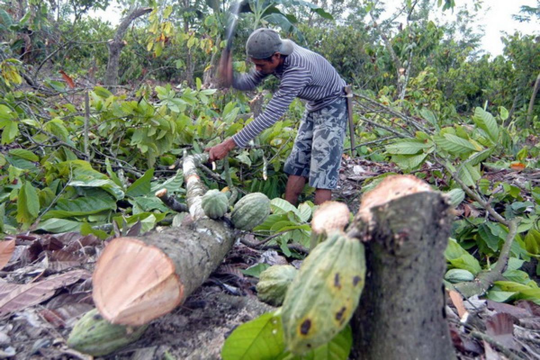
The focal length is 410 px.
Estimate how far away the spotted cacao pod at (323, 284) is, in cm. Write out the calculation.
Edges: (352, 237), (294, 353)
True span ~ 21.0 cm
Span in pixels = sqrt((352 - 294)**2 + (353 - 237)**2) = 130 px
Distance = focal length * true span / span in pixels = 410 * 21.0 / 130 = 66.2 cm
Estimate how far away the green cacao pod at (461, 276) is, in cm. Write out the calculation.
Edges: (444, 276), (474, 276)
True span ~ 11.4 cm
Span in pixels = 474 - 444 = 30 px
Distance = focal length * true span / span in pixels = 410 * 11.4 / 30 = 155.8 cm
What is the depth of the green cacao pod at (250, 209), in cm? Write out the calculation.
Edges: (231, 212), (269, 212)
True span ~ 13.9 cm
Span in pixels = 269 - 231 = 38 px
Distance = focal length * true span / span in pixels = 410 * 13.9 / 38 = 150.0 cm
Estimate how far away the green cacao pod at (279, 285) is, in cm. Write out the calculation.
Edges: (288, 264), (269, 304)
True span ~ 11.0 cm
Span in pixels = sqrt((288 - 269)**2 + (304 - 264)**2) = 44 px
Distance = focal length * true span / span in pixels = 410 * 11.0 / 44 = 102.5 cm
